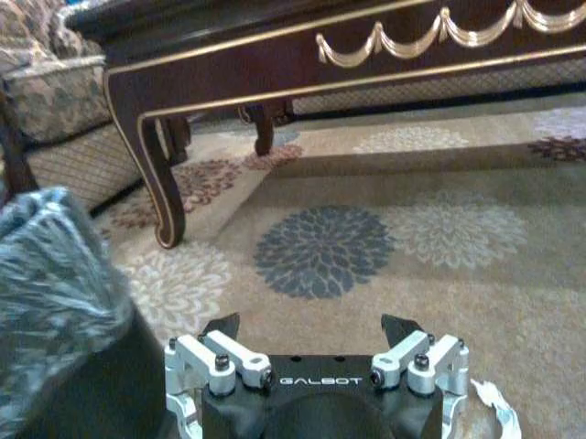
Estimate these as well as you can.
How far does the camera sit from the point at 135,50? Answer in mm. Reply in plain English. 722 millimeters or so.
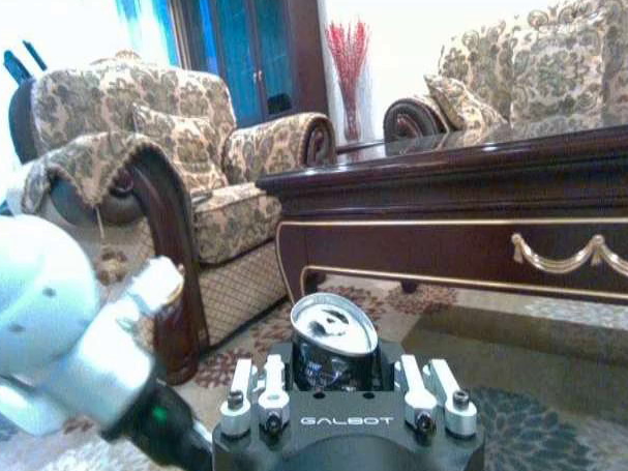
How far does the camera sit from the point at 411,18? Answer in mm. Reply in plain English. 2585 millimeters or so.
